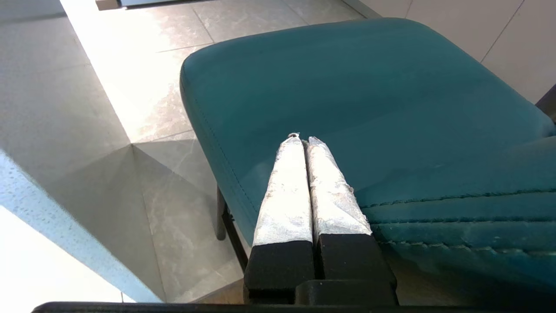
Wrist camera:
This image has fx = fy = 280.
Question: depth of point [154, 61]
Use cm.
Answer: Depth: 139.2 cm.

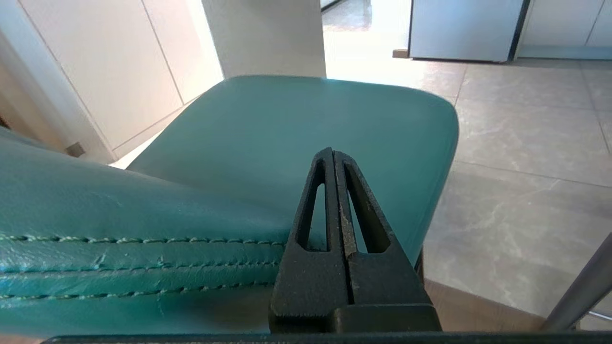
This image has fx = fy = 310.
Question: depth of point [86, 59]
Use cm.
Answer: Depth: 140.4 cm.

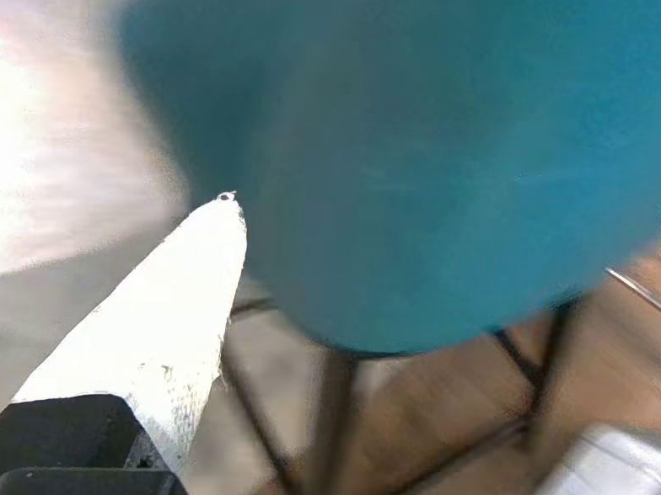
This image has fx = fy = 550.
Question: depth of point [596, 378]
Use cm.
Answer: Depth: 95.7 cm.

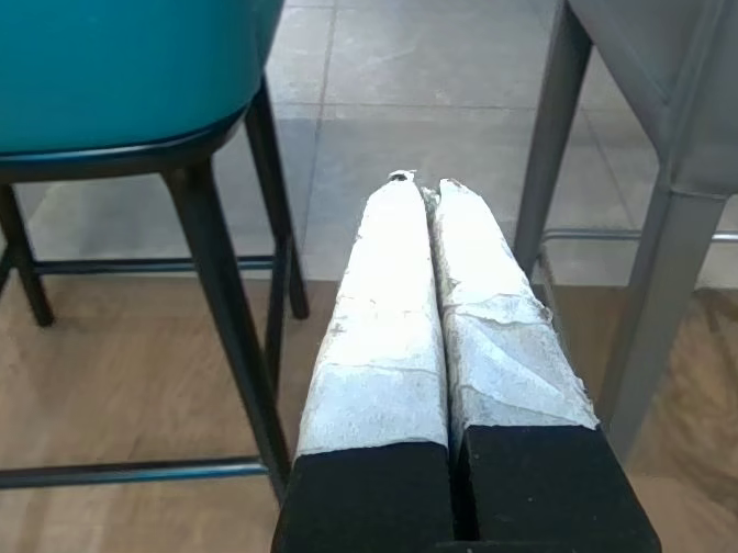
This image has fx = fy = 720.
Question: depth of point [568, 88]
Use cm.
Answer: Depth: 83.8 cm.

